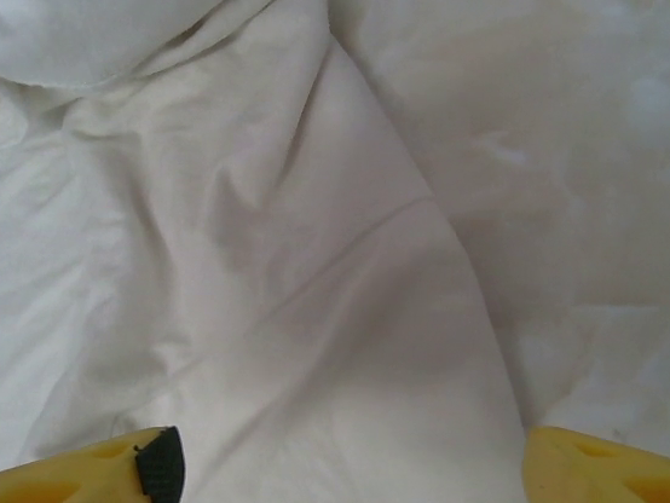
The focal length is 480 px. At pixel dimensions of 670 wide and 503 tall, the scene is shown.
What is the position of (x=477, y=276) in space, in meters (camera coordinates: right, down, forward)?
(0.046, 0.008, 0.153)

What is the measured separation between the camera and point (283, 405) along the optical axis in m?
0.161

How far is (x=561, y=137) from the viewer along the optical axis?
0.157 meters

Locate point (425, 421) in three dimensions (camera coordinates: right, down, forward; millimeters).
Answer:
(28, 53, 146)

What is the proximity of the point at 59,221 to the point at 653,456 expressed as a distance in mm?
225

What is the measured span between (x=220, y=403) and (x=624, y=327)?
0.134m

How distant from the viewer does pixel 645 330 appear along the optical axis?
0.135 metres

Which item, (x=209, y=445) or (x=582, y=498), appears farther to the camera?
(x=209, y=445)

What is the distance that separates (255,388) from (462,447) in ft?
0.235

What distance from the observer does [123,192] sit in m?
0.204

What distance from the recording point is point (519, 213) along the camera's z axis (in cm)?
15.5

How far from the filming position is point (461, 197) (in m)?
0.162

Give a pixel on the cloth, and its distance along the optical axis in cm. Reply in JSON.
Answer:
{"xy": [350, 339], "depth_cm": 16.0}

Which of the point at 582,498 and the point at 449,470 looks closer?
the point at 582,498

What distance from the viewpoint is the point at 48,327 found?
0.198 metres

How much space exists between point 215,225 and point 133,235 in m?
0.038

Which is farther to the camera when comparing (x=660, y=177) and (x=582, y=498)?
(x=660, y=177)

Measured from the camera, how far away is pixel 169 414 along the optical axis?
0.172 meters
